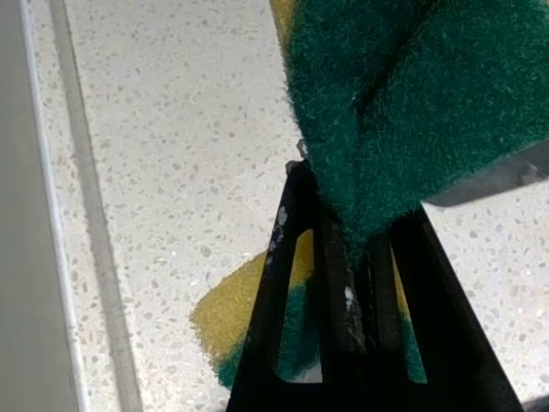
**Question:** what is distance of the spot at pixel (x=96, y=377) to the camera
**Answer:** 26.4 cm

**Question:** which of the spot at pixel (x=52, y=99) and the spot at pixel (x=50, y=292) does the camera see from farther away
**Answer:** The spot at pixel (x=52, y=99)

**Question:** Would you say the spot at pixel (x=105, y=273) or the spot at pixel (x=20, y=283) is farther from the camera?
**Answer:** The spot at pixel (x=105, y=273)

**Question:** Would you say the spot at pixel (x=33, y=301) sits under 54 cm away from the camera? Return a boolean.
**Answer:** True

**Question:** Estimate how far from the lens the spot at pixel (x=40, y=31) is.
**Answer:** 34.4 cm

**Question:** Can you measure the spot at pixel (x=52, y=99) to the spot at pixel (x=40, y=31)?
**Answer:** 4.4 cm

